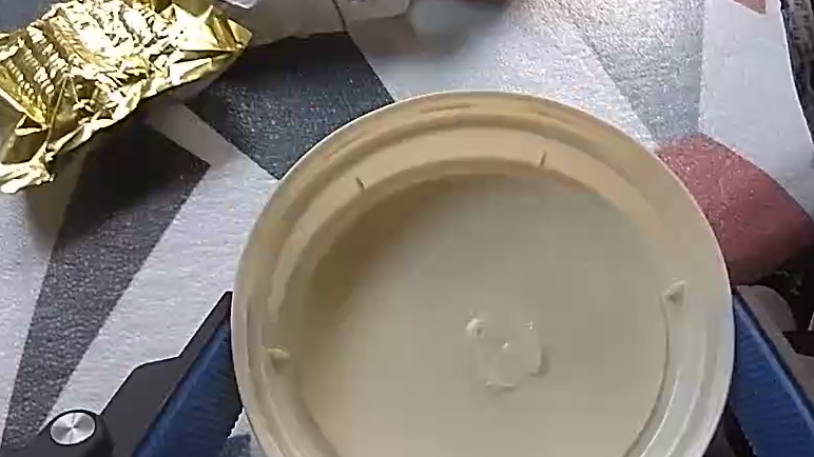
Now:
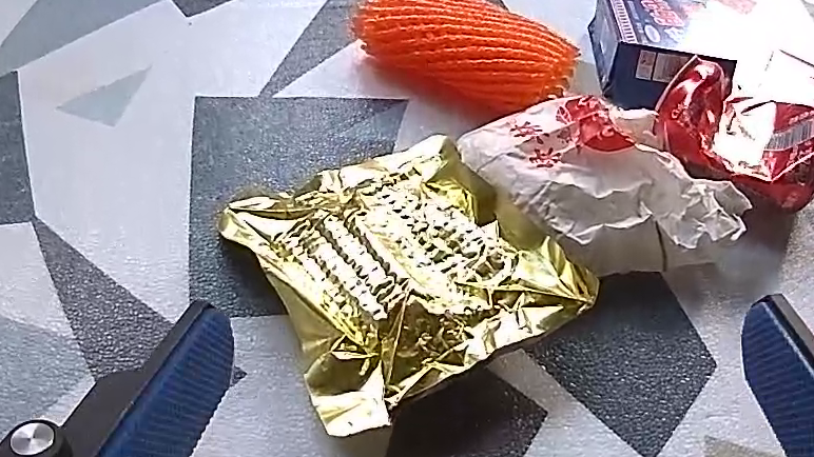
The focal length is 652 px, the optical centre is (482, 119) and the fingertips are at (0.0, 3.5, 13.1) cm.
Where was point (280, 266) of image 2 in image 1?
out of view
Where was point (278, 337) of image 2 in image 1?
out of view
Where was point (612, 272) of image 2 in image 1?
[286, 34]
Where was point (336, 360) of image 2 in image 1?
[18, 137]
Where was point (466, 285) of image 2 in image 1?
[130, 56]
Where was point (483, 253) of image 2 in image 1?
[152, 30]
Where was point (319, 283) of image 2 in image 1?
[19, 84]
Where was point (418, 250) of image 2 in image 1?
[100, 40]
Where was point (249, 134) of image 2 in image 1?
out of view
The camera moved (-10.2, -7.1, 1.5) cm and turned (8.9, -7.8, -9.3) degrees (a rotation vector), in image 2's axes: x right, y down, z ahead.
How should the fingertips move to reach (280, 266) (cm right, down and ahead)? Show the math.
In image 1: out of view, so can't triangulate
Estimated depth ≈ 24.4 cm
Right of the camera ≈ -8.0 cm
Down from the camera ≈ 5.8 cm
From the fingertips = (right, down, depth) − fingertips = (-8.0, 5.8, 24.4) − (0.0, 3.5, 13.1) = (-8.0, 2.3, 11.3) cm
Is that point where the fingertips would close? no
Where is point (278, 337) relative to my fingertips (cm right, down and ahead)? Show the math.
In image 1: out of view, so can't triangulate
Estimated depth ≈ 23.6 cm
Right of the camera ≈ -8.0 cm
Down from the camera ≈ 8.5 cm
From the fingertips = (right, down, depth) − fingertips = (-8.0, 8.5, 23.6) − (0.0, 3.5, 13.1) = (-8.0, 5.0, 10.5) cm
Is that point where the fingertips would close? no
